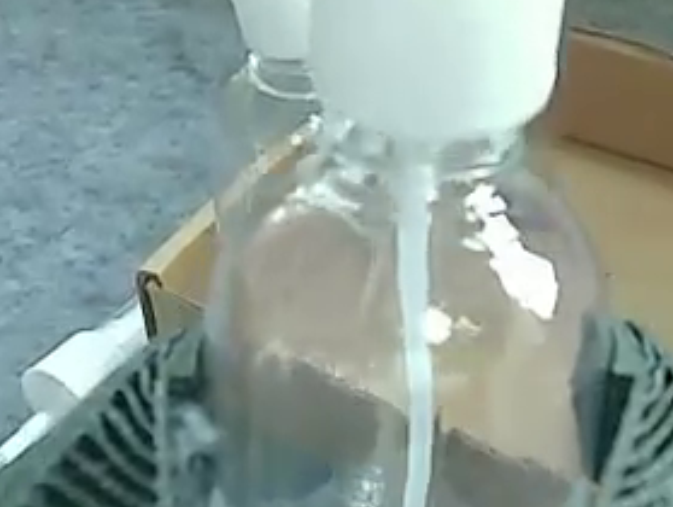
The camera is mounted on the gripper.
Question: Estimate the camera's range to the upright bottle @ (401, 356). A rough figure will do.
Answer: Somewhere near 10 cm.

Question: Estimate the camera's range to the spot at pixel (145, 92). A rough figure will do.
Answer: Somewhere near 39 cm.

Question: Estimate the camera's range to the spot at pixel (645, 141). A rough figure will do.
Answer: Somewhere near 34 cm.

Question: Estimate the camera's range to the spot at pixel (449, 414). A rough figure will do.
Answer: Somewhere near 10 cm.

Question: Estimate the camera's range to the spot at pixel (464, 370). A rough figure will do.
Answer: Somewhere near 10 cm.

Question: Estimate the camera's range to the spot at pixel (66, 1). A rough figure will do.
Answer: Somewhere near 44 cm.

